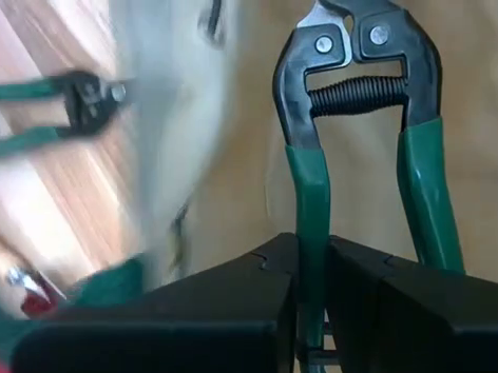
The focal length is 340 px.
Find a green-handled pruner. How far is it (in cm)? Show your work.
Position in the image: (95, 96)
Edges: (32, 82), (42, 145)
Span in the image = sqrt((42 - 32)**2 + (145 - 82)**2) = 64 px
Actual span ~ 4.3 cm
Depth = focal length * actual span / span in the image = 340 * 4.3 / 64 = 22.8 cm
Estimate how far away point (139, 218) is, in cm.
23.2
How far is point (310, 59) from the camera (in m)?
0.094
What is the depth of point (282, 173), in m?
0.214
